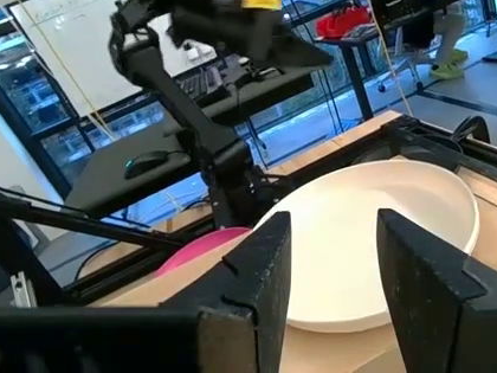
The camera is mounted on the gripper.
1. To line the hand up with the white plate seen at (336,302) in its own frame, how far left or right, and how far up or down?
1.3cm right, 12.2cm down.
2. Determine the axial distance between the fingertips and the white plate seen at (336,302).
About 11.0cm.
